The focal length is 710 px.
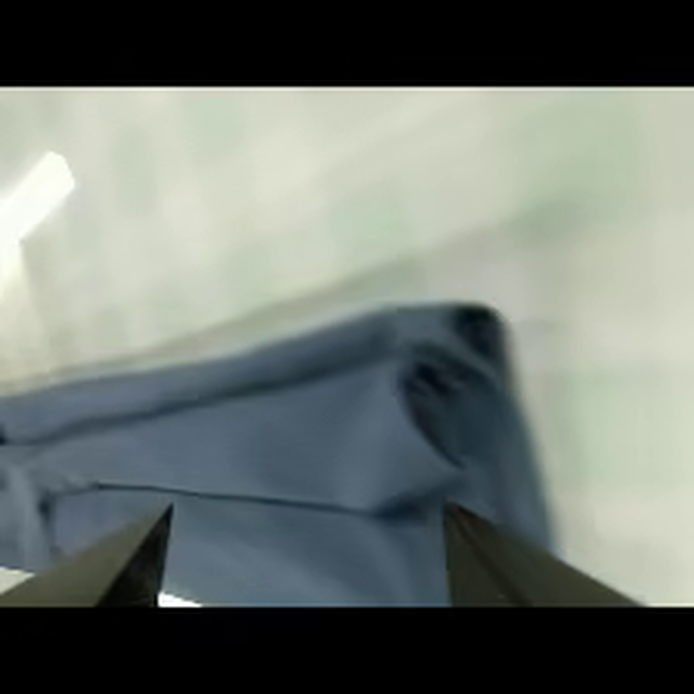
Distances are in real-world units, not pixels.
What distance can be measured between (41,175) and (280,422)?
25.5cm

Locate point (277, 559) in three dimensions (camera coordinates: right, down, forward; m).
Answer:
(-0.012, 0.087, 0.354)

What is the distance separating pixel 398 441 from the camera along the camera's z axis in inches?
10.94

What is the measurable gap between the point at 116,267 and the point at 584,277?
28.9 cm

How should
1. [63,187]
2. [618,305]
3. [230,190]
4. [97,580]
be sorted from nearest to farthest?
[97,580] → [618,305] → [230,190] → [63,187]

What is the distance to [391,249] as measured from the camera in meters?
0.258

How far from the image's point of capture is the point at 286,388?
0.325 metres

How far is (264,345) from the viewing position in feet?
1.093

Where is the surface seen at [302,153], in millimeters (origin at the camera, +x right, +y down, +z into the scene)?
(0, -91, 278)

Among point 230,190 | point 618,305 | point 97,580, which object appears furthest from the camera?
point 230,190

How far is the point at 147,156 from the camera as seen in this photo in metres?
0.361

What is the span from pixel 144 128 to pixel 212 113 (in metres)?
0.060

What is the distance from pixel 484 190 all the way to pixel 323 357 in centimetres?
10.5

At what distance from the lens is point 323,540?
33.1cm

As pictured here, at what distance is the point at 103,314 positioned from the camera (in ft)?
1.470

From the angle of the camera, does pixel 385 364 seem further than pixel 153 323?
No

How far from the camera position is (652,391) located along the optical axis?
0.203m

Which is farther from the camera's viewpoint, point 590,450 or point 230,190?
point 230,190

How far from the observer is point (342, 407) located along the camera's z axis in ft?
0.979

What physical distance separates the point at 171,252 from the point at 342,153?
13.7cm

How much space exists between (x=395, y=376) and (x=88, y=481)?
28.6cm

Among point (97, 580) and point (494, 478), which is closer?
point (97, 580)

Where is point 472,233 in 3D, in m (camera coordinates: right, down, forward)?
(0.056, -0.049, 0.231)
